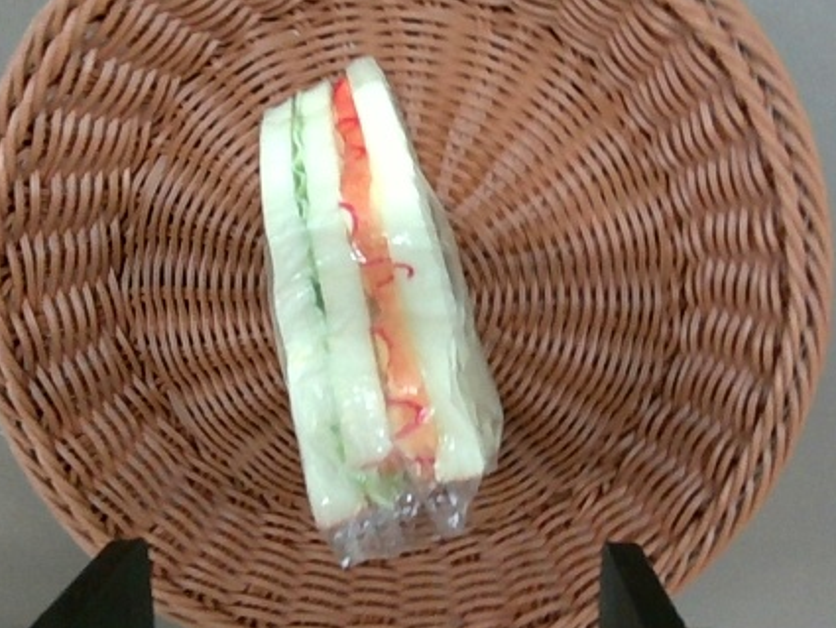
1. Please indicate whether the round reddish-brown wicker basket at 689,123 is to the left or right of the robot's gripper in the image.
Right
2. Would the gripper's fingertips need to travel 4 centimeters or less in a straight line to reach the sandwich?
No
3. Up or down in the image: which way must the sandwich move to reach the round reddish-brown wicker basket at 689,123?
Up
